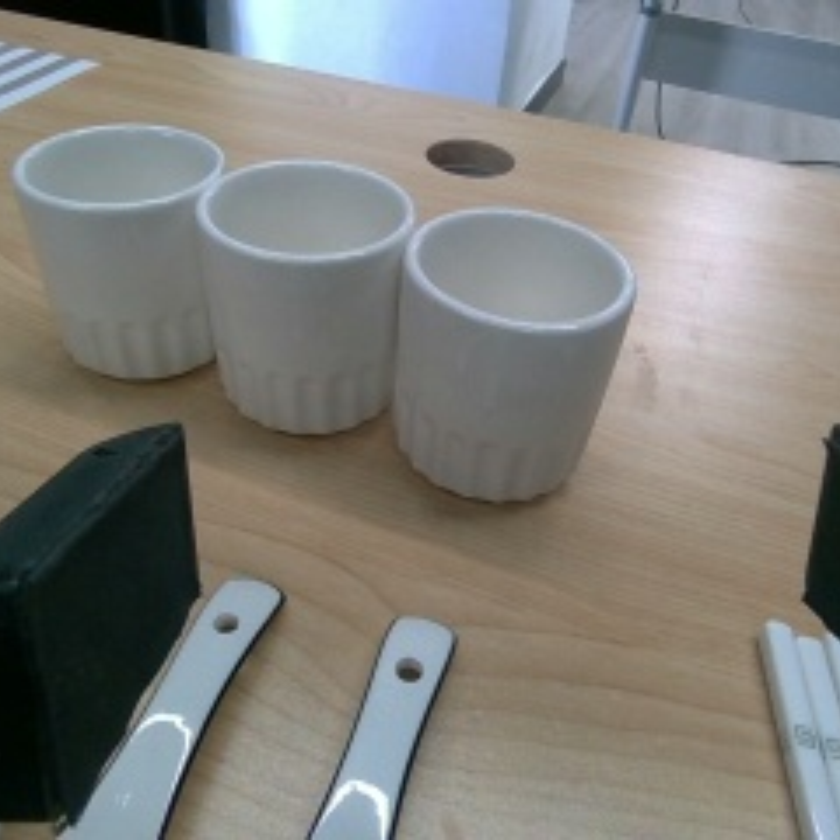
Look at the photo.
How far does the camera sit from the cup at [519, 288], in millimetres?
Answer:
239 millimetres
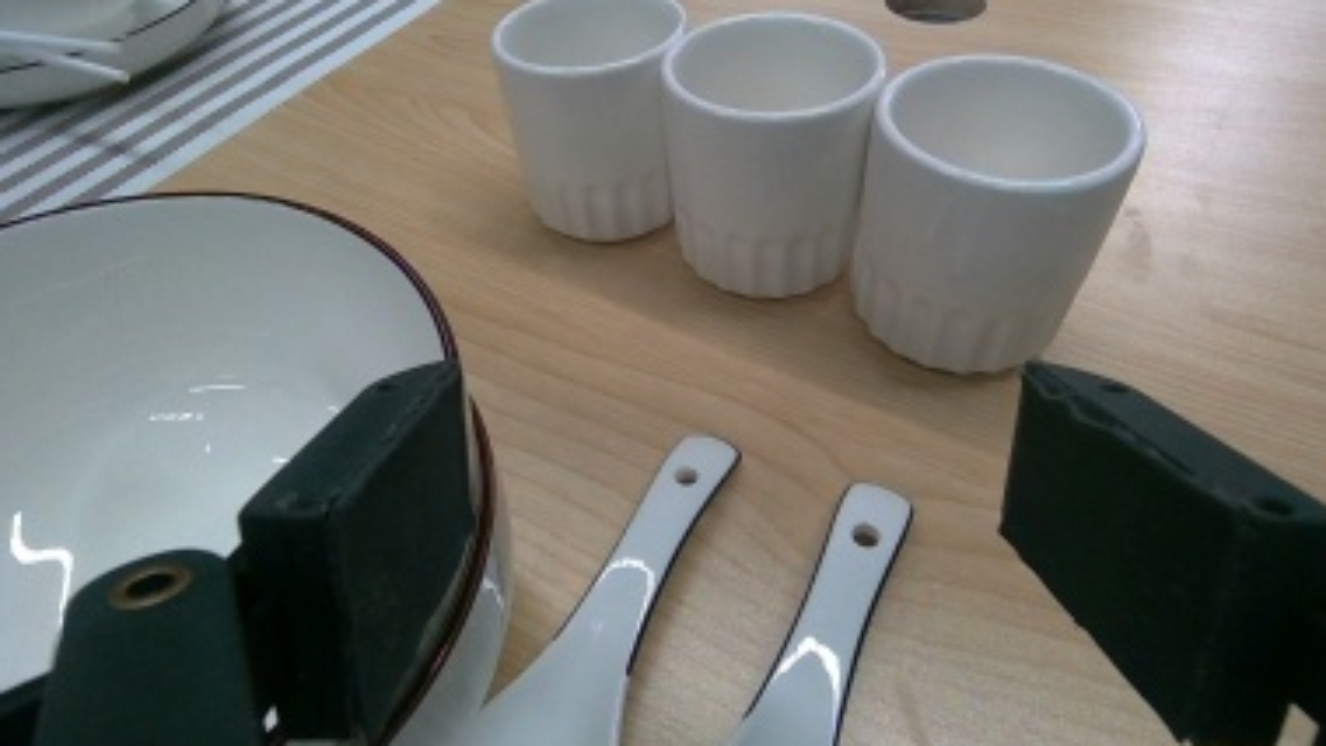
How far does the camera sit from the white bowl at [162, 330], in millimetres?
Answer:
155 millimetres
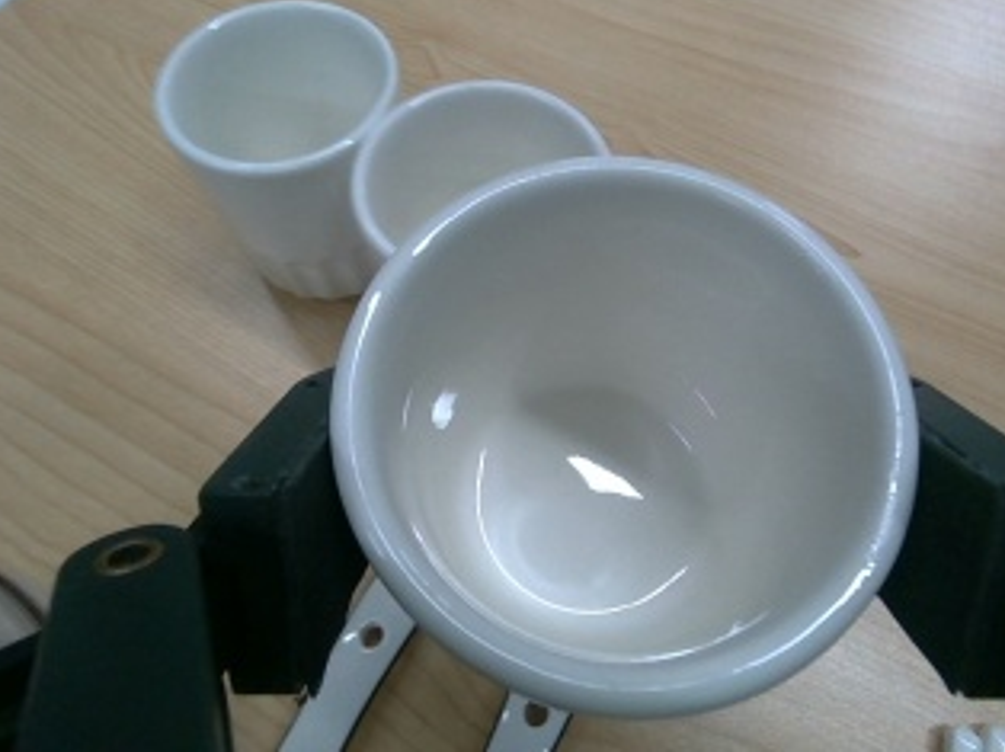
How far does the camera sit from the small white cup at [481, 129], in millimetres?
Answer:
187 millimetres
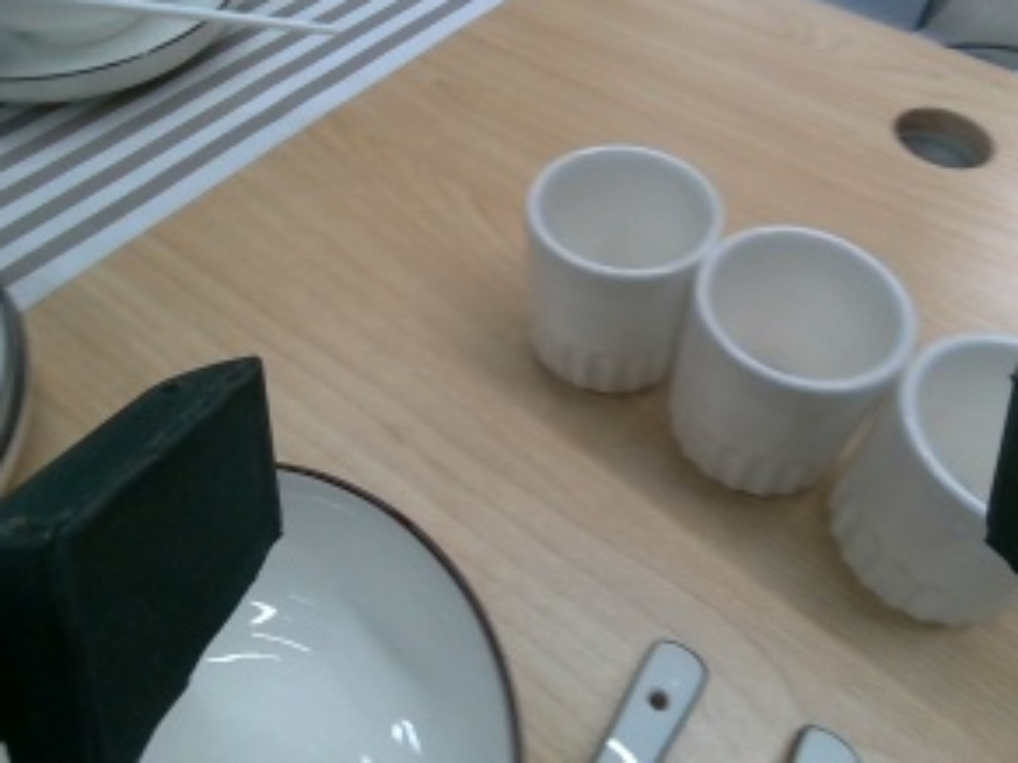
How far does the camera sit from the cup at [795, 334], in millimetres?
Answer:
258 millimetres
